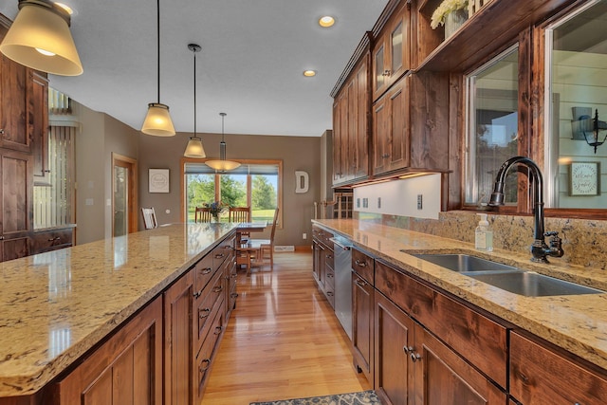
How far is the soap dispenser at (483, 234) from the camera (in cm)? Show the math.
Endpoints: (483, 213), (483, 251)
True span ≈ 19.9 cm
Apparent span = 251 - 213 = 38 px
Focal length ≈ 290 px
Depth = focal length × true span / apparent span = 290 × 19.9 / 38 = 151.9 cm
